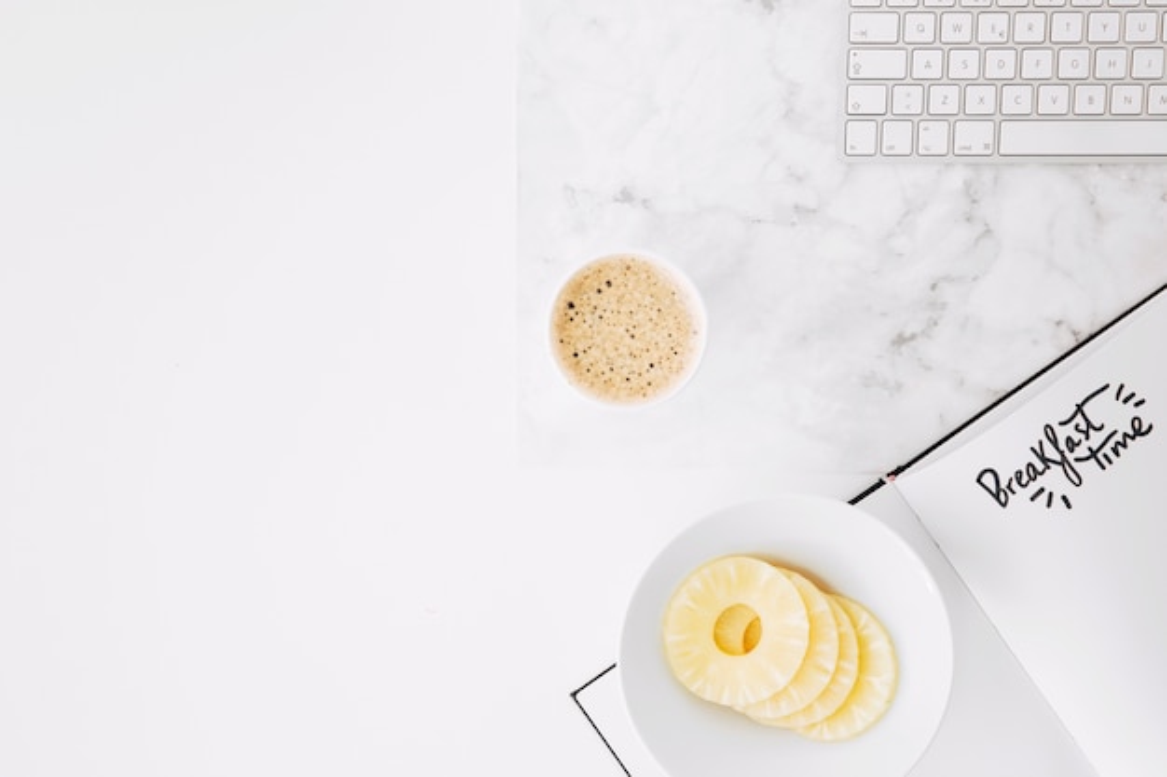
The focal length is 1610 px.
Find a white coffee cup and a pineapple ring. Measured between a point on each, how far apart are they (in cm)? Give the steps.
White coffee cup: at (627, 328), depth ≈ 81.7 cm
Pineapple ring: at (733, 632), depth ≈ 80.4 cm
Difference in the image plane ≈ 16.2 cm
Depth difference = 81.7 - 80.4 = 1.3 cm
Total distance = √(difference in the image plane² + depth difference²) = √(16.2² + 1.3²) = 16.3 cm
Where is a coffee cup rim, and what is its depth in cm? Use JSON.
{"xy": [690, 300], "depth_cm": 80.7}
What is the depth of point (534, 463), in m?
0.843
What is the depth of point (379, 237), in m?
0.854
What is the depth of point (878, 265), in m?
0.825
